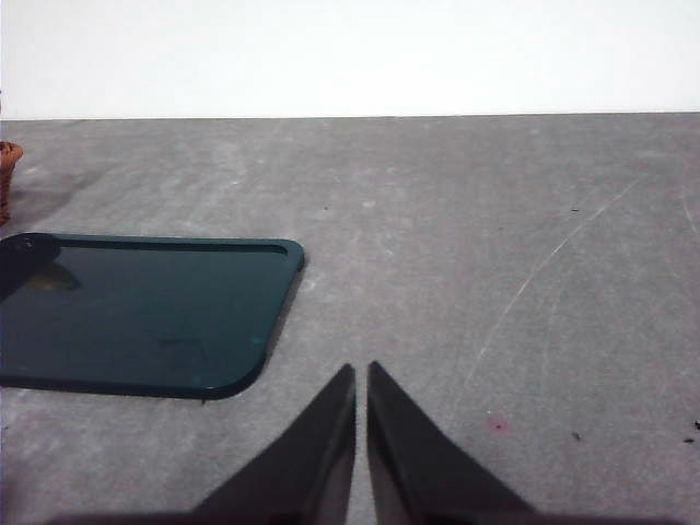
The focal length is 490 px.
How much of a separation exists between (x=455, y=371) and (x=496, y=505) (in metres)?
0.224

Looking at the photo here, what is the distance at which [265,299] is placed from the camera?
1.143ft

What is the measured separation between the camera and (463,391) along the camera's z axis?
27.3cm

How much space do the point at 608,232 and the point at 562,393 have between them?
195mm

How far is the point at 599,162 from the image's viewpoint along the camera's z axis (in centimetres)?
53.4

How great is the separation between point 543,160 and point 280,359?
389 millimetres

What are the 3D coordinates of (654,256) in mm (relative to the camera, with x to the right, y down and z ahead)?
(225, -3, 376)

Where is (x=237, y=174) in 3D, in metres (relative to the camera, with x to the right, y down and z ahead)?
(-0.134, -0.096, 0.548)

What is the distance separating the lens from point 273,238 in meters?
0.412

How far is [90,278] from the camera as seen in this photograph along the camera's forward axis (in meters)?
0.380

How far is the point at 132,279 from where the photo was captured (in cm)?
37.6

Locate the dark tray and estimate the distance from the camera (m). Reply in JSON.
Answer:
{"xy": [141, 312], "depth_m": 0.341}

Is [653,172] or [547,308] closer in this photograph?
[547,308]

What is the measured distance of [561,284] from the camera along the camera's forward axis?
0.351m

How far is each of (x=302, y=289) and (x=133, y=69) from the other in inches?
20.90

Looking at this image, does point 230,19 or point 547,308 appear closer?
point 547,308

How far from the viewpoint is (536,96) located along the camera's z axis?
664 millimetres

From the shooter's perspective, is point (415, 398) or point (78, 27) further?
point (78, 27)
